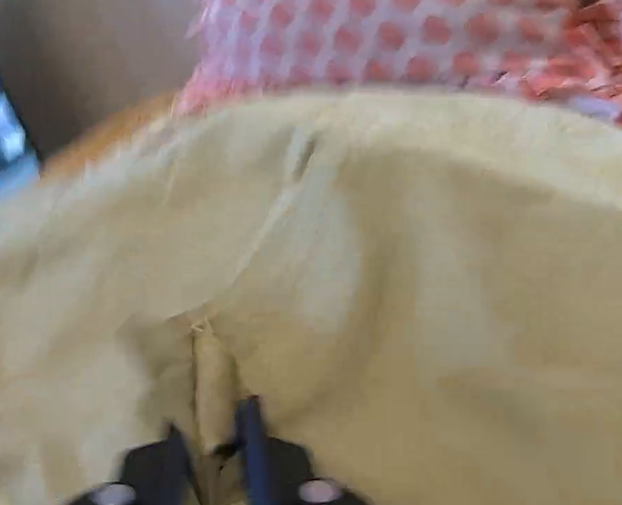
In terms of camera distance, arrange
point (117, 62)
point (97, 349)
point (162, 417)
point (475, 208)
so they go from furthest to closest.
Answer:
point (117, 62), point (475, 208), point (97, 349), point (162, 417)

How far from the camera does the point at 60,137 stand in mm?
908

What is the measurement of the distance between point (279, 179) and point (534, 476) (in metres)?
0.204

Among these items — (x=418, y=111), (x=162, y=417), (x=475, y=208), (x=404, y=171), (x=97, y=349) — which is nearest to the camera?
(x=162, y=417)

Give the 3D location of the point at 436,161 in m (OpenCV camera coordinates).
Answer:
(0.065, -0.047, 0.210)

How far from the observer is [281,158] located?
24.7 centimetres

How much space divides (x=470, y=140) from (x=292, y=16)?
0.242m

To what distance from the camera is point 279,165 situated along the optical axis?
0.820ft

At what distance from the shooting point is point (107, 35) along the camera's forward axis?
0.664 m

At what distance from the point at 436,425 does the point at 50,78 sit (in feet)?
3.377

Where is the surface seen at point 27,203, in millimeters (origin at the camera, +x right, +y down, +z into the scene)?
(-261, -54, 336)

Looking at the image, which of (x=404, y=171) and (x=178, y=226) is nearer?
(x=404, y=171)

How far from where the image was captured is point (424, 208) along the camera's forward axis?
0.656 feet

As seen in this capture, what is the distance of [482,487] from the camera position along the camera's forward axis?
0.316ft

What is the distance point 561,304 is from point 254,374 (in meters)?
0.119

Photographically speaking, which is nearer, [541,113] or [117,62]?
[541,113]

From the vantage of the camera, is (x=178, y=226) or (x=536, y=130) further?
(x=536, y=130)

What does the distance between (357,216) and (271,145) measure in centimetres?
7.8

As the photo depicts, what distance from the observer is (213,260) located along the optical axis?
20.3cm

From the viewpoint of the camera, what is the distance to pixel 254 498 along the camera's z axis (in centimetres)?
7.6

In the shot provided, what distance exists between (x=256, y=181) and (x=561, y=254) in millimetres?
177

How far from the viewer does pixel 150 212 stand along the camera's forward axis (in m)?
0.258

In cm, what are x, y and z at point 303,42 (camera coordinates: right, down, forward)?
(0.2, -21.6, 40.4)
